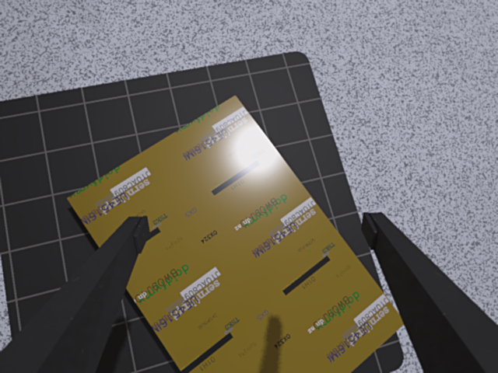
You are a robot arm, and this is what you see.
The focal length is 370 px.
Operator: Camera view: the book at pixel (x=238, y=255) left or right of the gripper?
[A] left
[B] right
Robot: [A] left
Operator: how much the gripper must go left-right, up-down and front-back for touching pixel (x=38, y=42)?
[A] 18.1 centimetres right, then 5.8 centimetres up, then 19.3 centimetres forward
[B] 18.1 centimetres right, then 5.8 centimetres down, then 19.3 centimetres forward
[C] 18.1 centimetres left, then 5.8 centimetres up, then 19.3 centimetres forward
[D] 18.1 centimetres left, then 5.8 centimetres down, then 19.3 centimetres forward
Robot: [C] 18.1 centimetres left, then 5.8 centimetres up, then 19.3 centimetres forward
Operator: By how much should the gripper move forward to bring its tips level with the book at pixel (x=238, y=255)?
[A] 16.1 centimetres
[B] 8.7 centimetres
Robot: [B] 8.7 centimetres
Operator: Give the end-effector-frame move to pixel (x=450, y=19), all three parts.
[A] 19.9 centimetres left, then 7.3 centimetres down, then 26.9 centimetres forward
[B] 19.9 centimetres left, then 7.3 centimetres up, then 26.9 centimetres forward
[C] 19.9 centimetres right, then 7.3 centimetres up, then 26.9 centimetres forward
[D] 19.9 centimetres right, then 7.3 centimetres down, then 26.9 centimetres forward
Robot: [C] 19.9 centimetres right, then 7.3 centimetres up, then 26.9 centimetres forward
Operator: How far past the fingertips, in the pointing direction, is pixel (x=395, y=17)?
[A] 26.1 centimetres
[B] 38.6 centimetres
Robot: [A] 26.1 centimetres
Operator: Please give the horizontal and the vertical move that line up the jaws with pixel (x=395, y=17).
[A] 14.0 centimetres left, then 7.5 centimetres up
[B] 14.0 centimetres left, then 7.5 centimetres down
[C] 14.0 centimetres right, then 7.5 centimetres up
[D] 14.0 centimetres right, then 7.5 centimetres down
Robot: [C] 14.0 centimetres right, then 7.5 centimetres up
